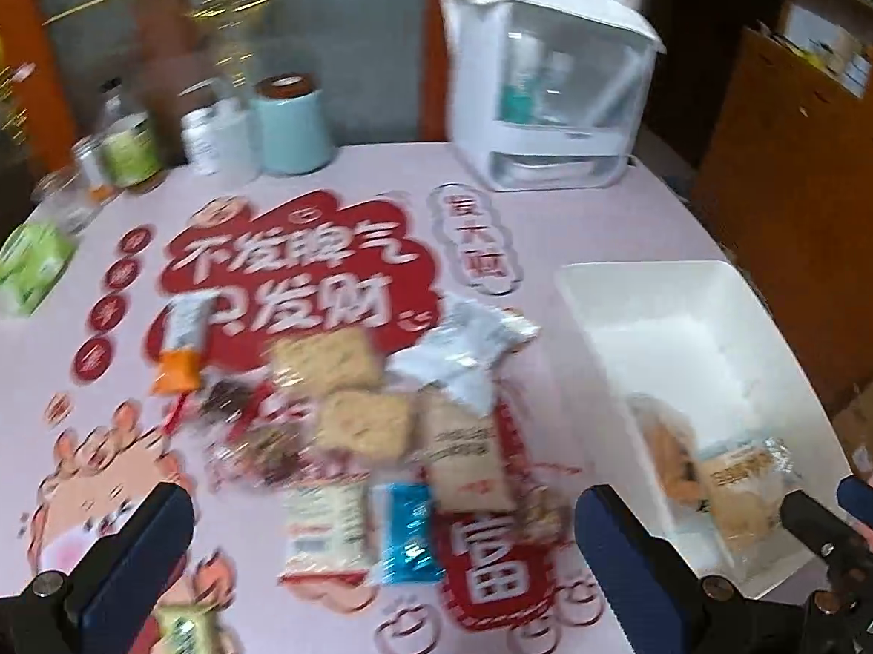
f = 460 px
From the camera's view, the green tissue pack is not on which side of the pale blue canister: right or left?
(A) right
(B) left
A
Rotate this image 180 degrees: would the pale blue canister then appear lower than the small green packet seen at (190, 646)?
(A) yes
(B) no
A
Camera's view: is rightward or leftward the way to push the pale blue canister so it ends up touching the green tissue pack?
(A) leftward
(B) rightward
A
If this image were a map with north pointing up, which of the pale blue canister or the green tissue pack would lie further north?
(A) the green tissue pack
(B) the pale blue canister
B
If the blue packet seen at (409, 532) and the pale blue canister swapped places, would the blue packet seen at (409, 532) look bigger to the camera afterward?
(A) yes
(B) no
B
